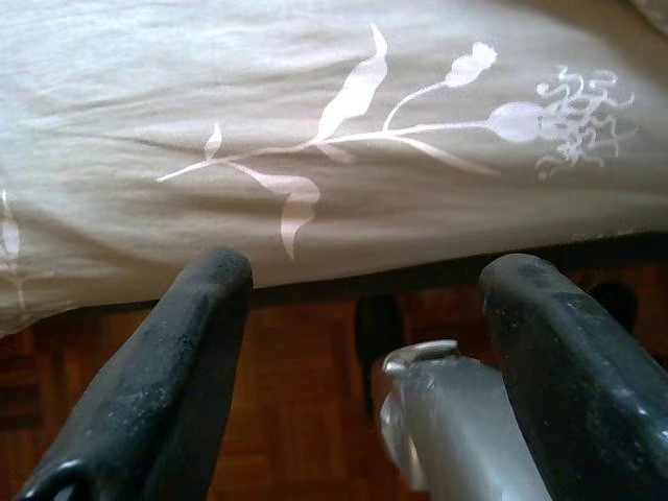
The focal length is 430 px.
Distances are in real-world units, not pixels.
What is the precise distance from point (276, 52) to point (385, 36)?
0.062m

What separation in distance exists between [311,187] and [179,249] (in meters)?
0.093

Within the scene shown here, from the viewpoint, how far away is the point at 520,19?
0.226 metres

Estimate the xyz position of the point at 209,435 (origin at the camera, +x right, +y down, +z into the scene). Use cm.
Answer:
(-2.2, 3.1, 7.0)

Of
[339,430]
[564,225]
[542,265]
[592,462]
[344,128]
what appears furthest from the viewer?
[339,430]

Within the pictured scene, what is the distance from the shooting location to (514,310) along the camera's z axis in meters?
0.086

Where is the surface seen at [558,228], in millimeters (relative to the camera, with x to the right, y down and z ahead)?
(141, -13, 269)

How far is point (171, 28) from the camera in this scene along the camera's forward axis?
0.243 metres

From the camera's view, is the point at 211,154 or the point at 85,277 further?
the point at 85,277

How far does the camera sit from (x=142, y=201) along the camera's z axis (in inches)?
9.90

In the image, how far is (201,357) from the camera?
6.6cm

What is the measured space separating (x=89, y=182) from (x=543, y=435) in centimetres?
26.6

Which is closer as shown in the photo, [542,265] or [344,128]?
[542,265]

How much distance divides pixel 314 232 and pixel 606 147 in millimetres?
174

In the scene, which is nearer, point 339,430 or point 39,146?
point 39,146

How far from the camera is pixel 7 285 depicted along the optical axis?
280mm

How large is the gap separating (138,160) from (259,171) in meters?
0.072

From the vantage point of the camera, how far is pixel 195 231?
10.19 inches

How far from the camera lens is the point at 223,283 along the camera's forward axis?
84 millimetres

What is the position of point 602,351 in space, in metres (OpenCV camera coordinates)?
(0.040, 0.015, 0.063)

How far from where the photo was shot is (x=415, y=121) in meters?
0.235

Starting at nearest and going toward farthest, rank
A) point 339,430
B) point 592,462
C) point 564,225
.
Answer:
point 592,462 → point 564,225 → point 339,430

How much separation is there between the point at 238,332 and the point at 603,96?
0.237 m
